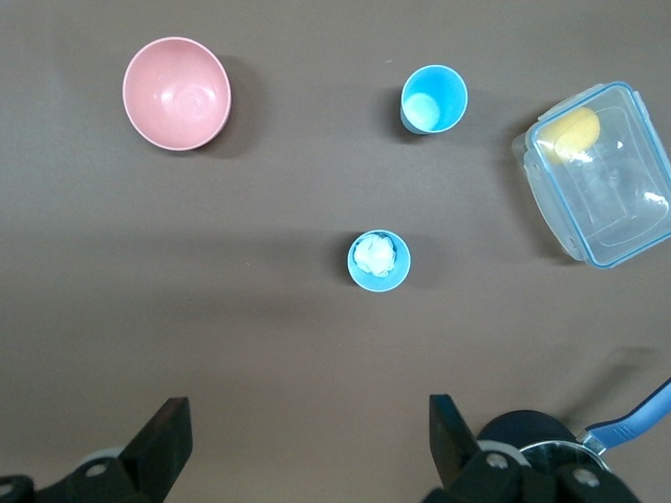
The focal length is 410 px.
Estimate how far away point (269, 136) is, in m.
0.55
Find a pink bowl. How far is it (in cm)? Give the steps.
Position in the image: (175, 83)
Edges: (176, 37), (176, 150)
Size in the image = 150 − 37 = 113 px
Real size ≈ 13.5 cm
Depth = focal length × real size ÷ size in the image = 410 × 13.5 ÷ 113 = 49.0 cm
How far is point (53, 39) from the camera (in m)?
0.54
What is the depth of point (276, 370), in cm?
59.7
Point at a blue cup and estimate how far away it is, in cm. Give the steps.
Position in the image: (434, 96)
Edges: (434, 65), (434, 133)
Size in the image = 133 − 65 = 68 px
Real size ≈ 8.3 cm
Depth = focal length × real size ÷ size in the image = 410 × 8.3 ÷ 68 = 50.0 cm
